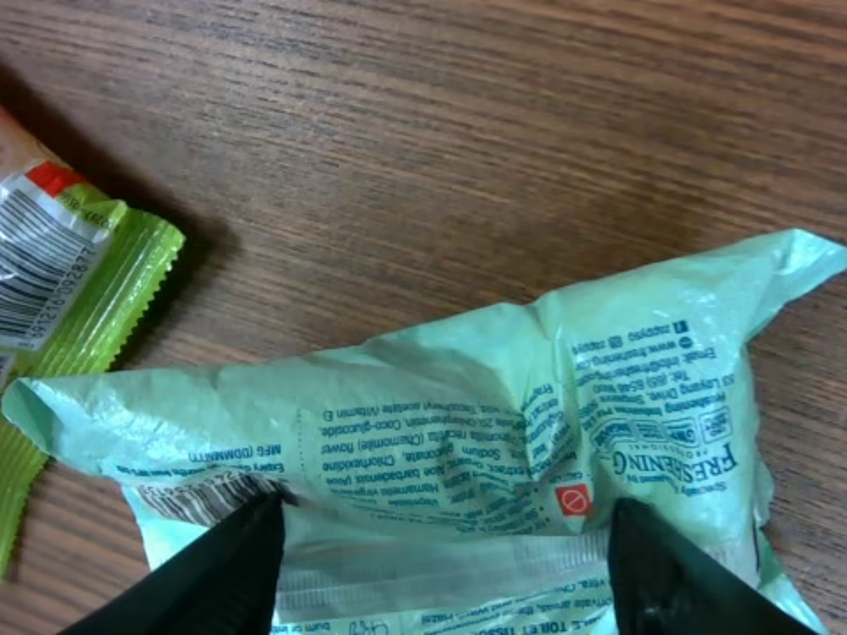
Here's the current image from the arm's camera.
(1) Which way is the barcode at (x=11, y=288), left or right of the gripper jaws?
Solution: From what I can see, left.
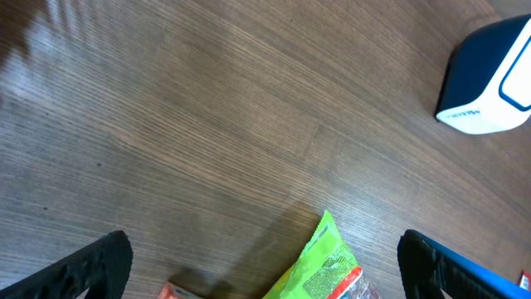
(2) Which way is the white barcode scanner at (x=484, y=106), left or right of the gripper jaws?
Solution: From what I can see, right.
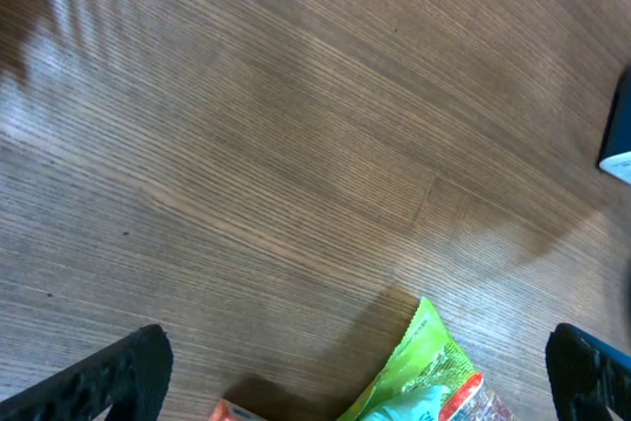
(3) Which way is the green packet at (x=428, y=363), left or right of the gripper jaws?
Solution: From what I can see, right.
